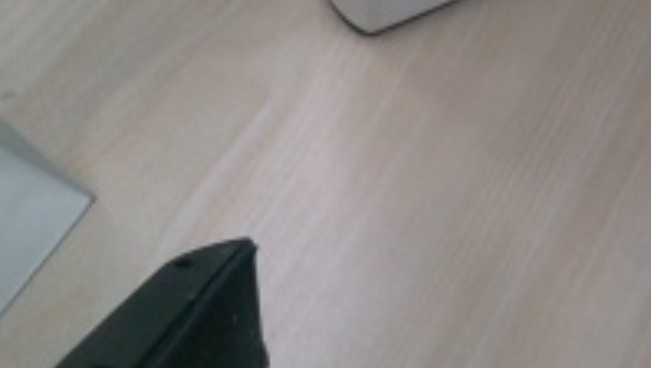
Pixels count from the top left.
Straight-line distance, the surface at (360,208) to the surface at (77,4)?
0.111 m.
How far from the surface at (586,188) is the surface at (330,356)?
0.087 m.
Which one is farther, camera-wise: the surface at (330,356) or the surface at (189,27)?
The surface at (189,27).
I want to know how far the surface at (425,353) is from the camera.
0.180 m.
Not the pixel distance, the real one: how far is the surface at (300,353) from the surface at (189,27)?
0.108 m.
Quick one: depth of the surface at (300,353)?
0.183 m.
Relative to the camera, is the surface at (77,4) nearer than the surface at (360,208)?
No.
Depth to the surface at (586,188), please.
0.198 m.
